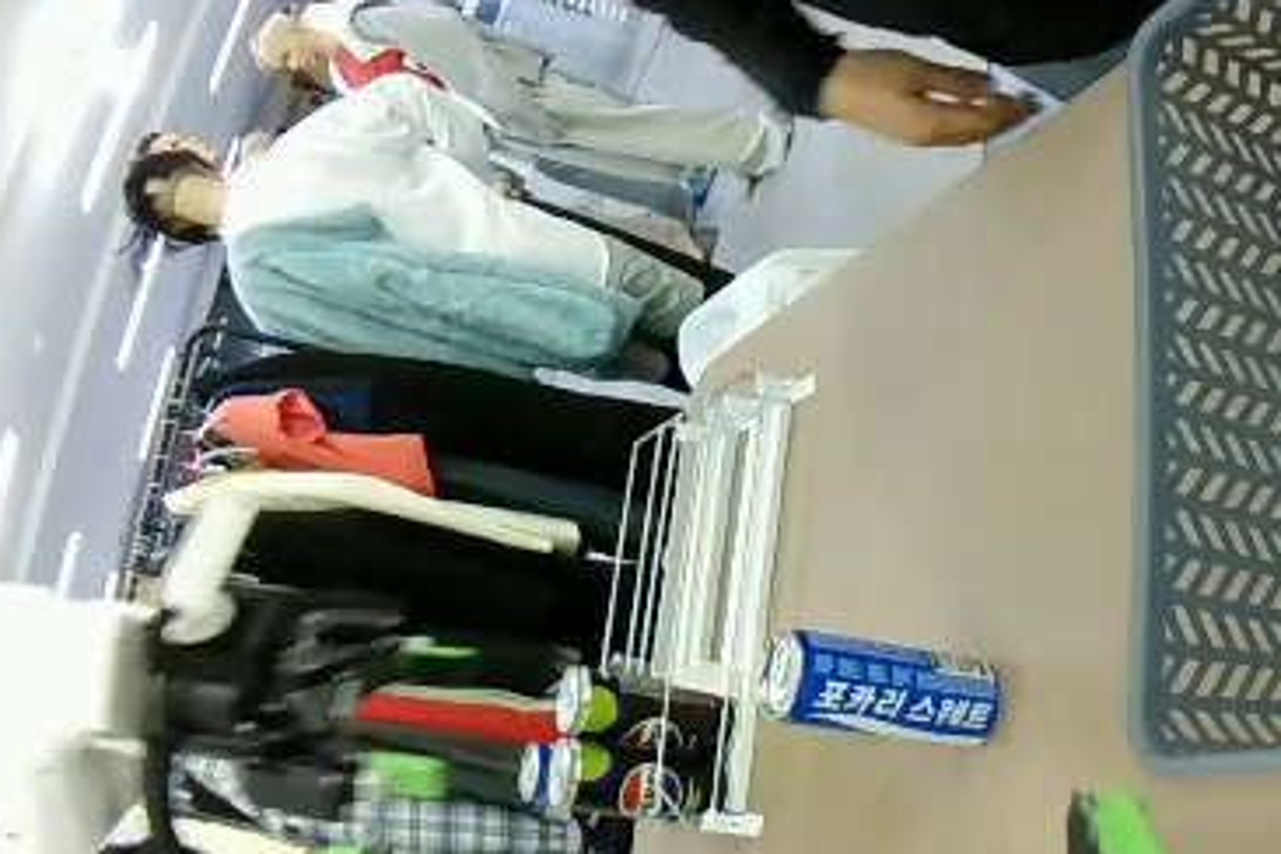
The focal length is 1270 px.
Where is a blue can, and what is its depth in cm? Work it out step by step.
Pixel: (887, 687)
Opposite edges: (878, 732), (890, 642)
Span in pixels = √((890 - 878)² + (732 - 642)²) = 91 px
Physical span ≈ 5.3 cm
Depth = focal length × physical span / span in pixels = 1270 × 5.3 / 91 = 74.0 cm
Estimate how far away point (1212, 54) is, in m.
0.508
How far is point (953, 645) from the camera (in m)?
0.786
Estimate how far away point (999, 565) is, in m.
0.759
